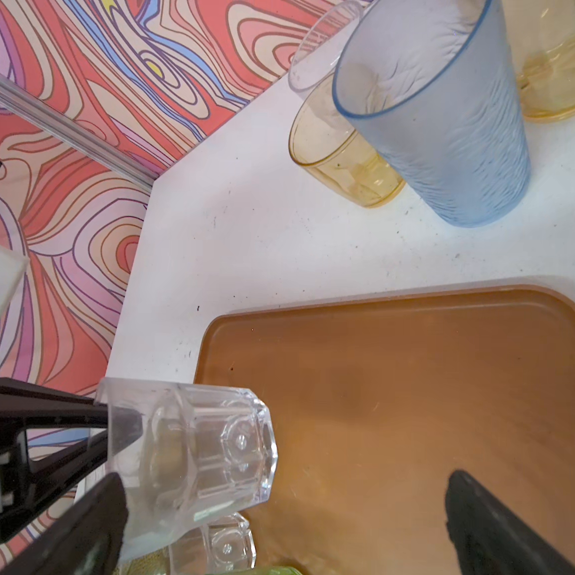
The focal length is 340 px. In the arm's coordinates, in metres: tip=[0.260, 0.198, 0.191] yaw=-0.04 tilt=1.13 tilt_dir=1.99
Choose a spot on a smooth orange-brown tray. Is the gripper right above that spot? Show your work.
Smooth orange-brown tray: pixel (407, 390)
Going straight down, the gripper lands at: (470, 485)
Error right in the picture ~ -0.027 m
Error up in the picture ~ 0.059 m
Picture right, in the arm's axes = (cos(yaw), sin(yaw)) = (cos(-0.04), sin(-0.04)) = (0.999, -0.040)
Picture up, in the arm's axes = (-sin(yaw), cos(yaw)) = (0.040, 0.999)
Move = error right * picture right + error up * picture up = -0.027 * (0.999, -0.040) + 0.059 * (0.040, 0.999) = (-0.025, 0.060) m
Target = tip + move = (0.260, 0.198) + (-0.025, 0.060) = (0.235, 0.258) m
Length of the move = sqrt((-0.025)**2 + 0.060**2) = 0.065 m
Lined up (within 0.02 m)? 0.065 >= 0.02, so no
